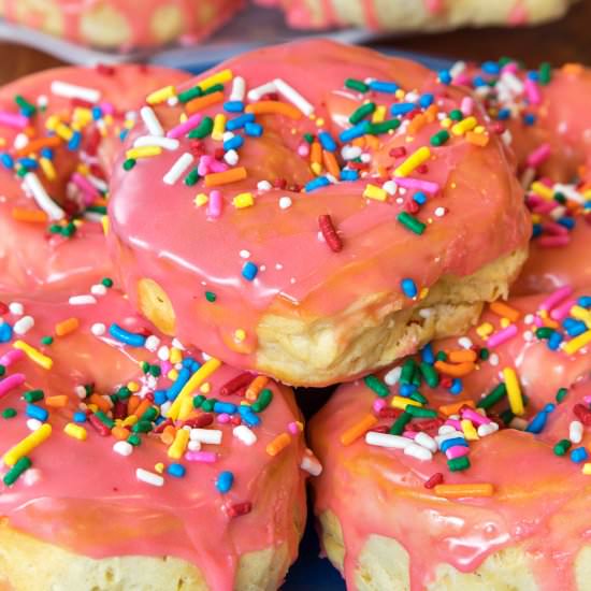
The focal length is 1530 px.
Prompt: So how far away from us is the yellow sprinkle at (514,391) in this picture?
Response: Looks like 310 millimetres.

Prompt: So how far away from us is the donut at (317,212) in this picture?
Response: Looks like 293 millimetres.

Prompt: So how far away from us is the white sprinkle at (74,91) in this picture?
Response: Looks like 356 millimetres.

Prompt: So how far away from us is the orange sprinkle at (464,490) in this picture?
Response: Looks like 282 millimetres.

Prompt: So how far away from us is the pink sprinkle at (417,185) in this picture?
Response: Looks like 296 millimetres.

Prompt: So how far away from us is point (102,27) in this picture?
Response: Looks like 453 millimetres.

